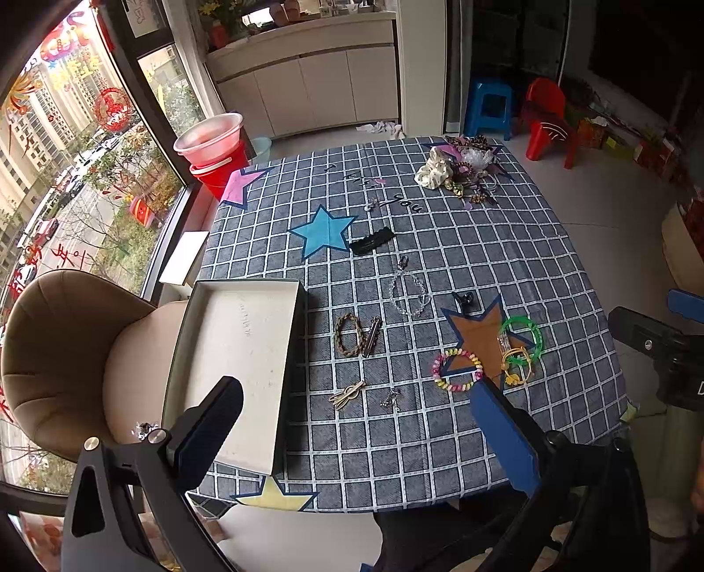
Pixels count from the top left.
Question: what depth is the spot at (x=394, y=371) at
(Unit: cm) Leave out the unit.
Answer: 36.9

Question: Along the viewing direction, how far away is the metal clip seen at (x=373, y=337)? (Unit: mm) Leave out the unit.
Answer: 388

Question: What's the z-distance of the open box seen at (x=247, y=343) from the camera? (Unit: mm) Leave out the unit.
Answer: 408

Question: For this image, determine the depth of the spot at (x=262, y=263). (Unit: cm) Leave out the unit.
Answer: 48.2

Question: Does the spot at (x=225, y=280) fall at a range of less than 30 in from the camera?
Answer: Yep

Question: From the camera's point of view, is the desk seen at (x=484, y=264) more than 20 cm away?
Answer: Yep

